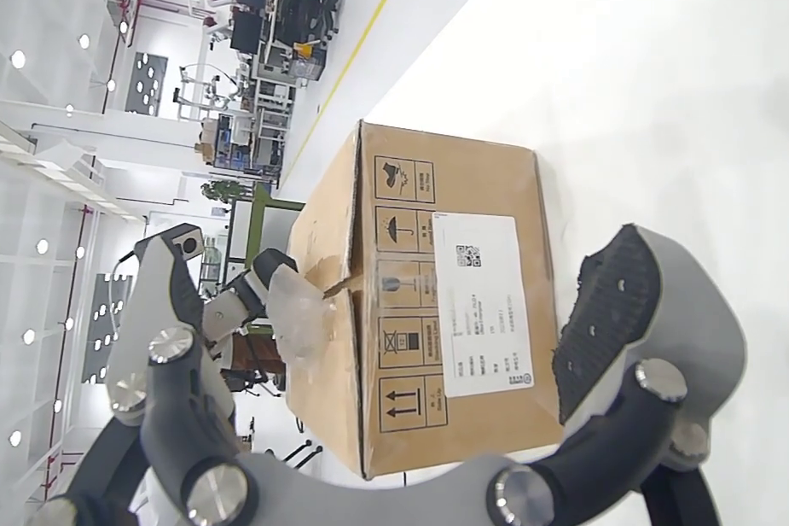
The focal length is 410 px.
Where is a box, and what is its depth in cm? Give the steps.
Pixel: (455, 305)
Edges: (414, 131), (425, 465)
Span in pixels = sqrt((425 - 414)^2 + (465 - 131)^2) = 334 px
Physical span ≈ 23.4 cm
Distance = focal length * physical span / span in pixels = 410 * 23.4 / 334 = 28.7 cm
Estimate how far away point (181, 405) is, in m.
0.07
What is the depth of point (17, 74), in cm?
476.2
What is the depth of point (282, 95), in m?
5.21
